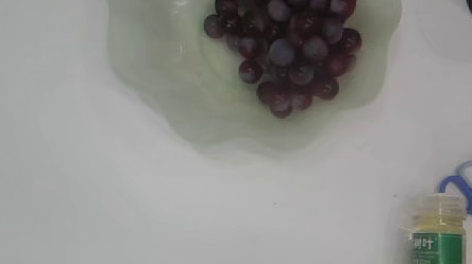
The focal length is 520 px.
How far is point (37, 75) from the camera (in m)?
0.431
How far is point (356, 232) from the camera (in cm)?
43.9
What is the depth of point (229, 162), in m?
0.436
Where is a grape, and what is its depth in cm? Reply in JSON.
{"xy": [282, 53], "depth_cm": 37.4}
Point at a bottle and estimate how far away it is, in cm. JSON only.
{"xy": [438, 235], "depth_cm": 39.4}
